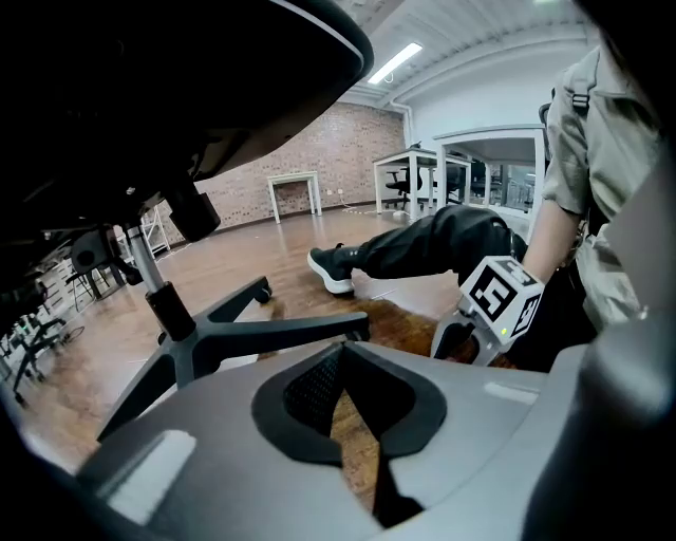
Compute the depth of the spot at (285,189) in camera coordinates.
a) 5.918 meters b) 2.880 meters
b
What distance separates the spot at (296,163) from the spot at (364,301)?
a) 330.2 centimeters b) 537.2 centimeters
a
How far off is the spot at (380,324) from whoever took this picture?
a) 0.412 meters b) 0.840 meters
a
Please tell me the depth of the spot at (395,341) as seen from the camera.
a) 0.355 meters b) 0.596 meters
a
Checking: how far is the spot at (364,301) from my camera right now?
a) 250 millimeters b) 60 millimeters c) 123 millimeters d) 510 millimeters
d
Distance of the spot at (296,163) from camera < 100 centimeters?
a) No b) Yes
a
